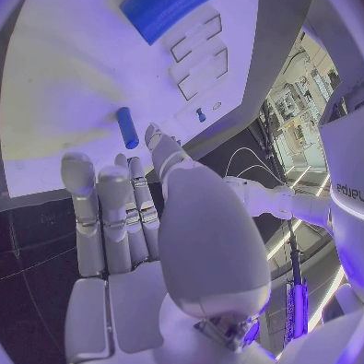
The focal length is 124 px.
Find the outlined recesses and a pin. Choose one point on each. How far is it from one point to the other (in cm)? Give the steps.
Outlined recesses: pixel (203, 73), depth ≈ 12.8 cm
Pin: pixel (127, 128), depth ≈ 12.4 cm
Difference in the image plane ≈ 10.7 cm
Depth difference = 12.8 - 12.4 = 0.4 cm
Straight-line distance = √(difference in the image plane² + depth difference²) = √(10.7² + 0.4²) = 10.7 cm
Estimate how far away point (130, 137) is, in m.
0.123
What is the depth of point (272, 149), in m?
0.629
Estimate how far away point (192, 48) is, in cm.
9.8
